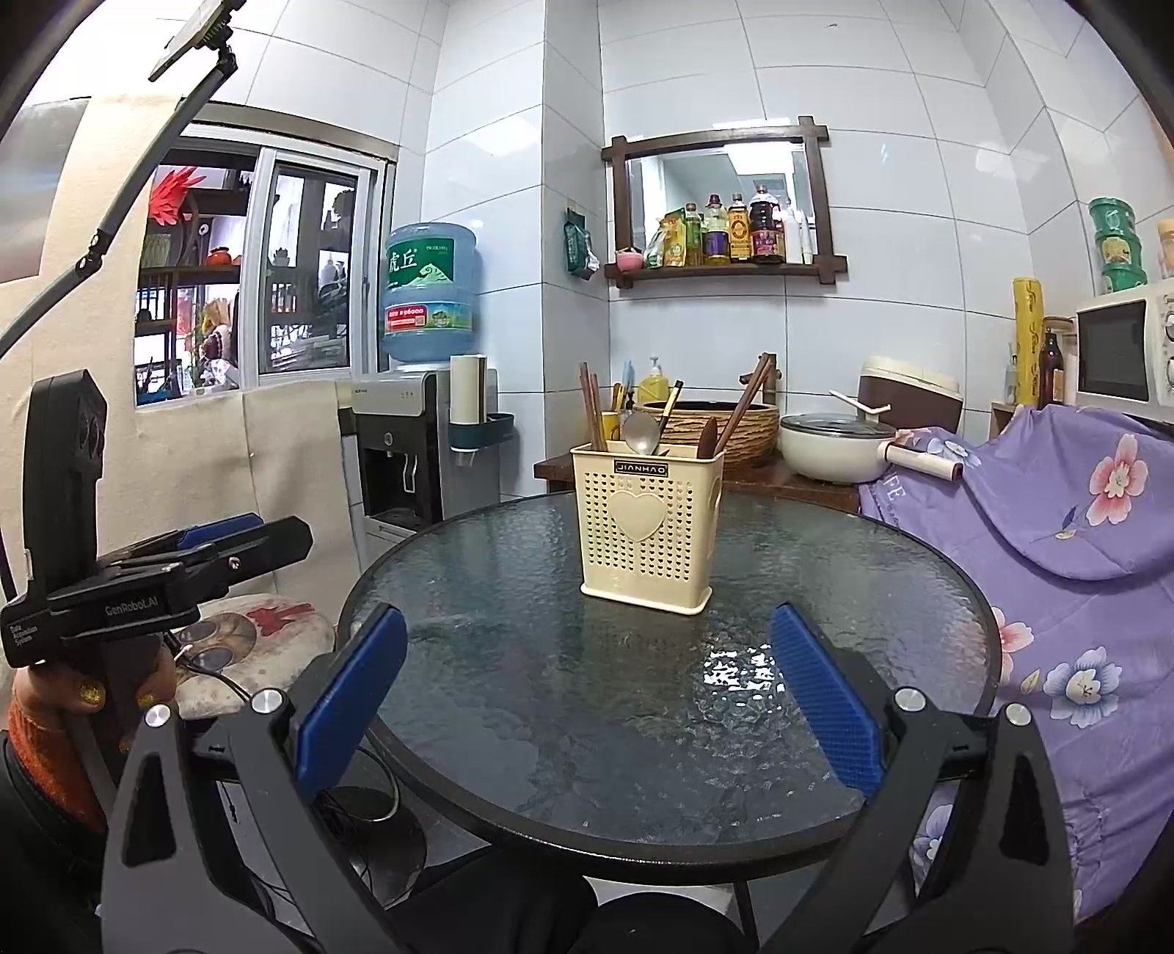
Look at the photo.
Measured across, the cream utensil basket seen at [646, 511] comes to 13.6 cm.
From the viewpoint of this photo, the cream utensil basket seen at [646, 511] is 42.1 cm away.
